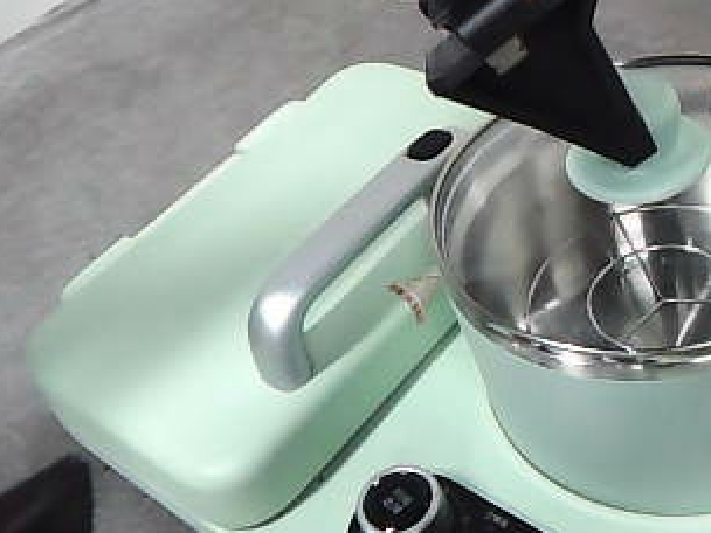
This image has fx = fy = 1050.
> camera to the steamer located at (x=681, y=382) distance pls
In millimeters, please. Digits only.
321
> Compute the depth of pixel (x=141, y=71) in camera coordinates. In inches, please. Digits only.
33.4
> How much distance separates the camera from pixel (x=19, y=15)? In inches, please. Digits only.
66.3
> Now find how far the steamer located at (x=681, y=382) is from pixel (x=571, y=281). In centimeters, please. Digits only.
8.2
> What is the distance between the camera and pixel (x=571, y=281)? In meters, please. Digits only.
0.395
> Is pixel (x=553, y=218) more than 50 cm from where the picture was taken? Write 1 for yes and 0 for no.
0
